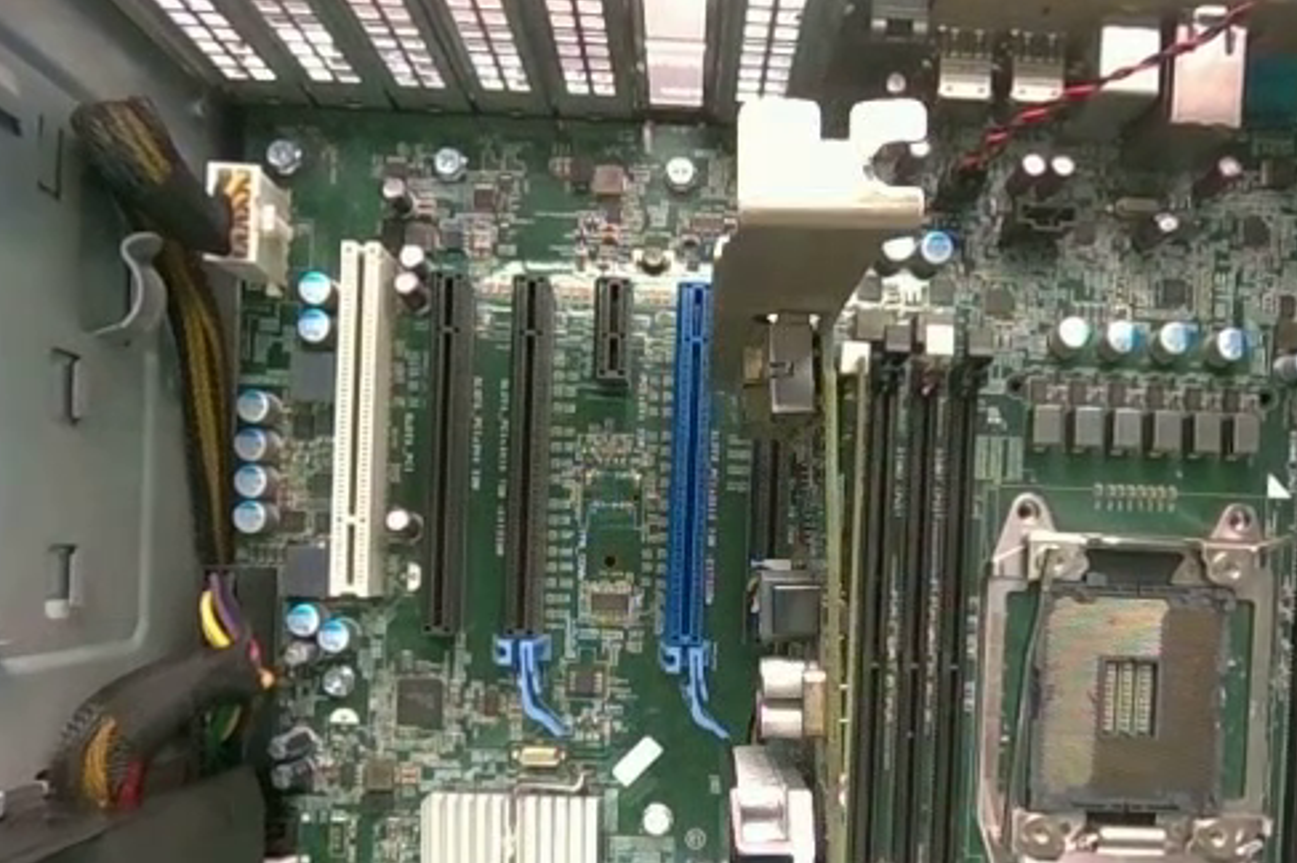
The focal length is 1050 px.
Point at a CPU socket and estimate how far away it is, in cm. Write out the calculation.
Location: (1127, 704)
Opposite edges: (977, 690), (1265, 698)
Size in the image = sqrt((1265 - 977)^2 + (698 - 690)^2) = 288 px
Physical size ≈ 7.7 cm
Depth = focal length * physical size / size in the image = 1050 * 7.7 / 288 = 28.1 cm
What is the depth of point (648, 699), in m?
0.269
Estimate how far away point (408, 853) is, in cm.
26.8
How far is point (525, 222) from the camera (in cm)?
26.6
